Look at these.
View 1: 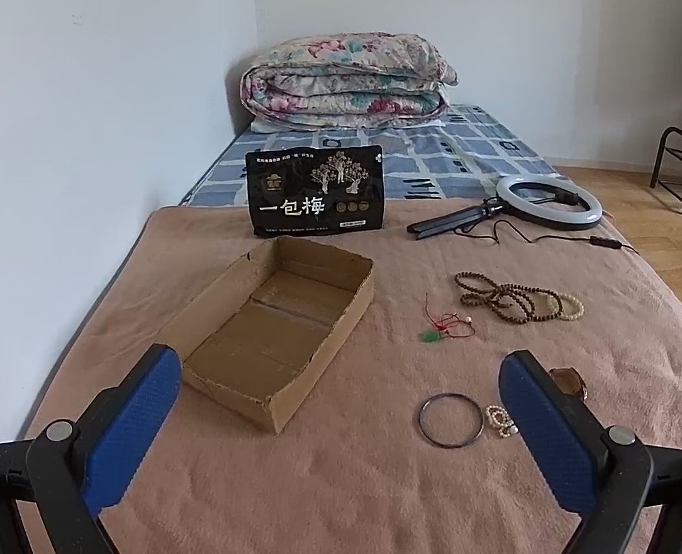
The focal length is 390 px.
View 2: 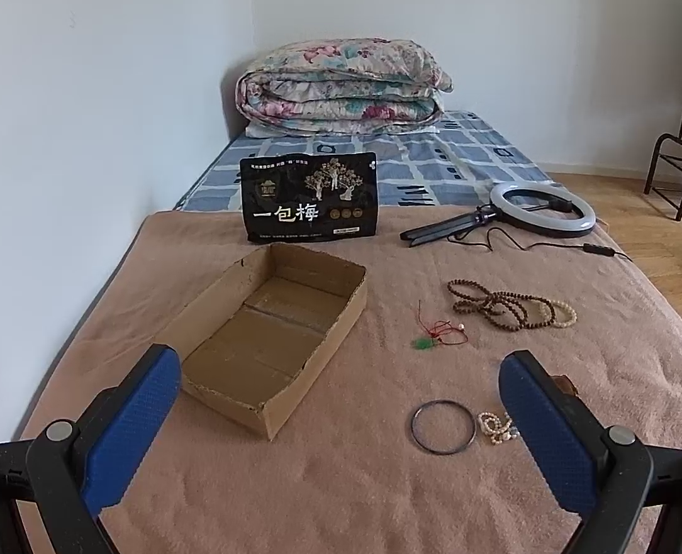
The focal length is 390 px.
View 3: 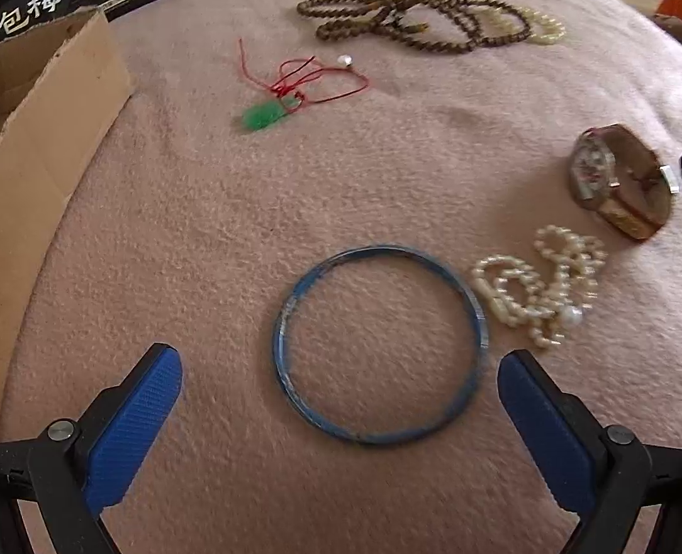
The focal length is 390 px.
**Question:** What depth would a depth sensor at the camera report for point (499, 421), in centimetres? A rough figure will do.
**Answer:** 11 cm

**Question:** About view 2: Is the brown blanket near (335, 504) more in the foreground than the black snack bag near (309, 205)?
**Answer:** yes

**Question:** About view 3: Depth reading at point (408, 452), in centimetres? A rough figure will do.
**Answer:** 11 cm

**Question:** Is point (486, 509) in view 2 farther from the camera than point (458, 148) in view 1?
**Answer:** no

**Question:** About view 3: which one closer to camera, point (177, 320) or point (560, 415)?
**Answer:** point (560, 415)

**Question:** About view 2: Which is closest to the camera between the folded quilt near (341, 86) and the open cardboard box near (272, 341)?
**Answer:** the open cardboard box

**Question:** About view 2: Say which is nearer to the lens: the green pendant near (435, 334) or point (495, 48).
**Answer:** the green pendant near (435, 334)

